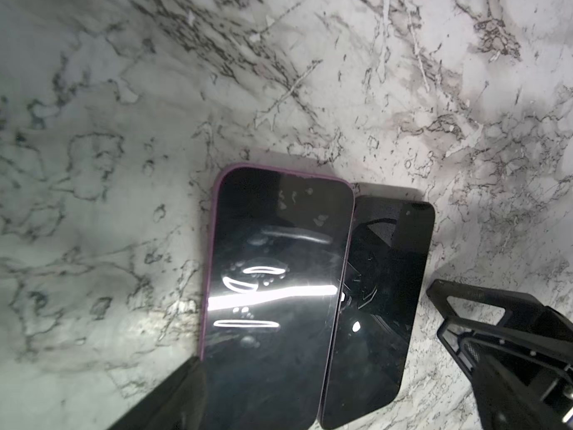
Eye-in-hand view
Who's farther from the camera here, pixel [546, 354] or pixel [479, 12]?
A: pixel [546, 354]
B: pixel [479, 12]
B
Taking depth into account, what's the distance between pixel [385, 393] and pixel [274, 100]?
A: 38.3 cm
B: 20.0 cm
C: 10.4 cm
B
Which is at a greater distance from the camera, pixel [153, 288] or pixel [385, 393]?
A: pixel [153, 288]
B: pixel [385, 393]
B
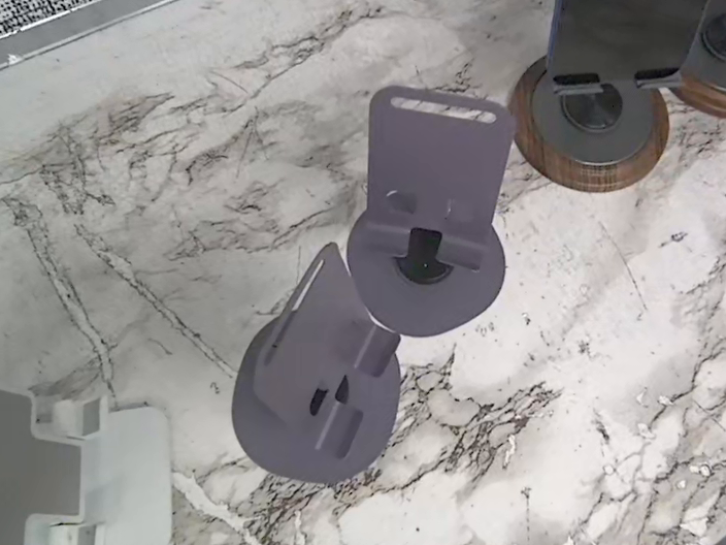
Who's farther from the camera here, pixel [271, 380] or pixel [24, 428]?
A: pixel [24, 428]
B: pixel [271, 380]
A
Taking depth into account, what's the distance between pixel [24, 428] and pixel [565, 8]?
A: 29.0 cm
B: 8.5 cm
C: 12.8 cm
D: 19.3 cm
A
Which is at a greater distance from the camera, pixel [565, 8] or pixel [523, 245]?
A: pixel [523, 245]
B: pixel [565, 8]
A
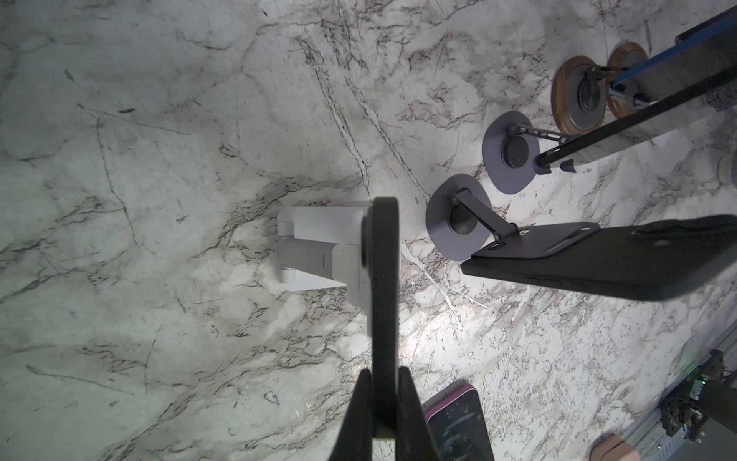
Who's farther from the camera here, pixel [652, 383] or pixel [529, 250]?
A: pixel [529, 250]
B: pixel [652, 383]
B
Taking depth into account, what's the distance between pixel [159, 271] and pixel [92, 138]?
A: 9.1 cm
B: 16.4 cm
A
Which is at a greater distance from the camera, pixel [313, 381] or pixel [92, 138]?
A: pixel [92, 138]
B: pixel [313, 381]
B
